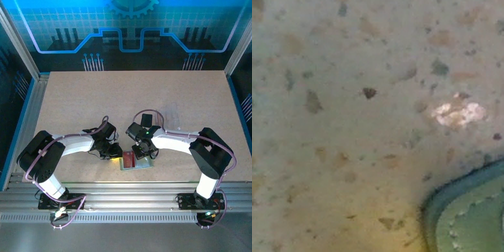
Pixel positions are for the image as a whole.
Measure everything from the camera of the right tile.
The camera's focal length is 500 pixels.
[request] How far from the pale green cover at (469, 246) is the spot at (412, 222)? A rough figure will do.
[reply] Approximately 10mm
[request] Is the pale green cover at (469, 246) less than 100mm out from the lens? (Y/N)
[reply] Y
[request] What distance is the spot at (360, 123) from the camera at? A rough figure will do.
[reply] Approximately 66mm
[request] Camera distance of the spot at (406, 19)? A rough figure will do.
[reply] Approximately 63mm
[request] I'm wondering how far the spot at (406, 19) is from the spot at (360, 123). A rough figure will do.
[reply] Approximately 14mm
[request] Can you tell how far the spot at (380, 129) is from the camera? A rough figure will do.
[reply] Approximately 68mm
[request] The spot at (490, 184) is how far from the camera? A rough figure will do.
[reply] Approximately 75mm
